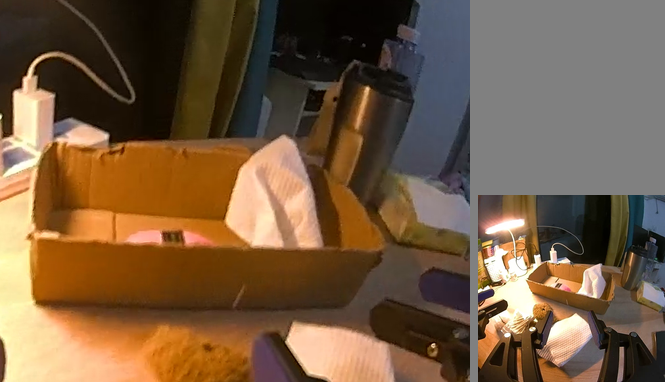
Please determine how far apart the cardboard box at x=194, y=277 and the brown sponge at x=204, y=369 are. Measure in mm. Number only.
70
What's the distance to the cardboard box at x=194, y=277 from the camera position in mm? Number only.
254
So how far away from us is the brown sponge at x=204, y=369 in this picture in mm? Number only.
195
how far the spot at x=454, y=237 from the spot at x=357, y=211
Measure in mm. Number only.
196
